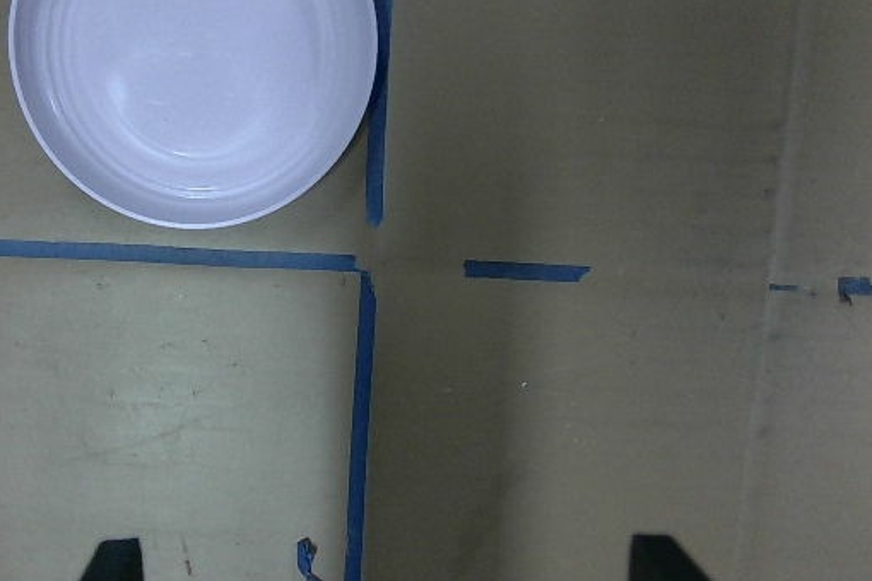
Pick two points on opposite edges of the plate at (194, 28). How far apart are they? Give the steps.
True size ≈ 19.9 cm
Opposite edges: (9, 40), (377, 40)
Size in the image = 377 - 9 = 368 px
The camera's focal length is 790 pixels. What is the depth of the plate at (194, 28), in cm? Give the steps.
Depth = focal length * true size / size in the image = 790 * 19.9 / 368 = 42.7 cm
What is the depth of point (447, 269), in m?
0.468
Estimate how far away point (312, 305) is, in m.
0.471
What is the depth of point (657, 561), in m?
0.135
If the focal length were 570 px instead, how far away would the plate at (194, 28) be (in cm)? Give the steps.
Depth = focal length * true size / size in the image = 570 * 19.9 / 368 = 30.8 cm
